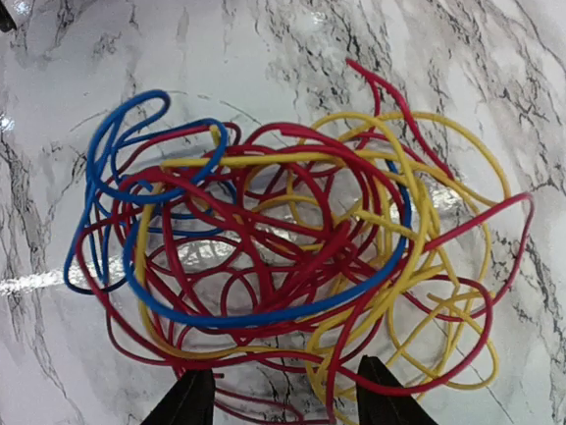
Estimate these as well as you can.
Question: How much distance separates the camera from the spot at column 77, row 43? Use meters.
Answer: Along the camera's viewing axis, the spot at column 77, row 43 is 0.138 m out.

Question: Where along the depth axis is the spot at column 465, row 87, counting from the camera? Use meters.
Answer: The camera sees the spot at column 465, row 87 at a depth of 0.117 m.

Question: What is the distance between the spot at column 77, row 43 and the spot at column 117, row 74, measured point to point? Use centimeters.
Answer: Going straight from the spot at column 77, row 43 to the spot at column 117, row 74 covers 4.0 cm.

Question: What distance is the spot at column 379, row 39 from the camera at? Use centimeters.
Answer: The spot at column 379, row 39 has a depth from the camera of 12.1 cm.

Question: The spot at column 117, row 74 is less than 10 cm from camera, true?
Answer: Nope

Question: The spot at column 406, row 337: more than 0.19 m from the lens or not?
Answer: Nope

